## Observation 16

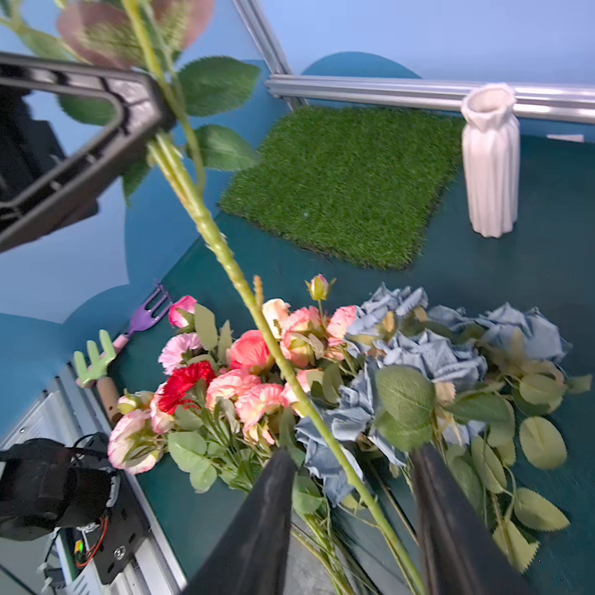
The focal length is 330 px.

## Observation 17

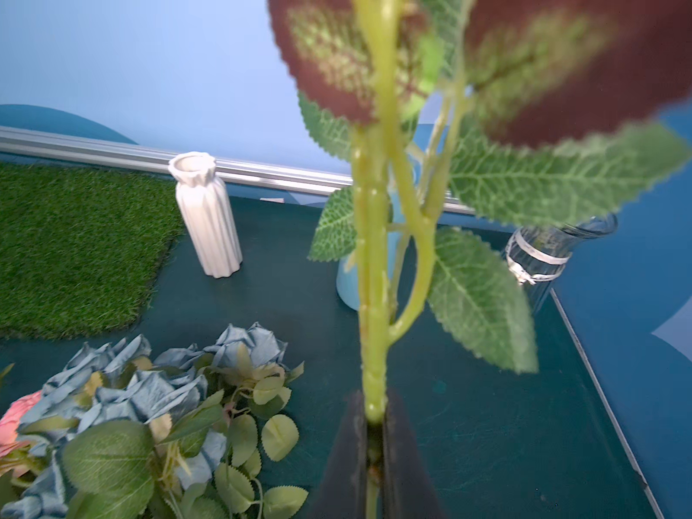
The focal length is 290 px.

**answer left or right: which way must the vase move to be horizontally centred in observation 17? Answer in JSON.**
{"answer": "right"}

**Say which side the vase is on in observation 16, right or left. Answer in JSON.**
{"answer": "right"}

